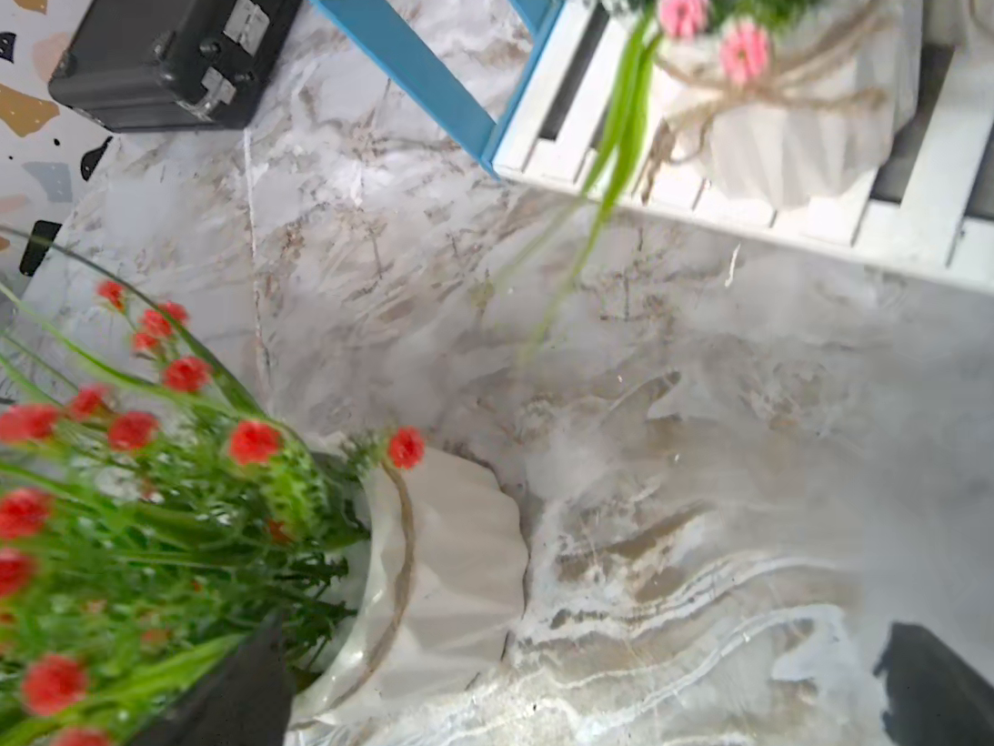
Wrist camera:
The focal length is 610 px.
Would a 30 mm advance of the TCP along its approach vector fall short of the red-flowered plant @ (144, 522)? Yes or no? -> yes
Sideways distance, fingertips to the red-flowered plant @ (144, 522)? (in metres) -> 0.110 to the left
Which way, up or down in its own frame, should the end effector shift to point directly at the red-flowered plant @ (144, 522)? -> down
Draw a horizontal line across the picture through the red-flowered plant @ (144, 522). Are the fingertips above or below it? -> below
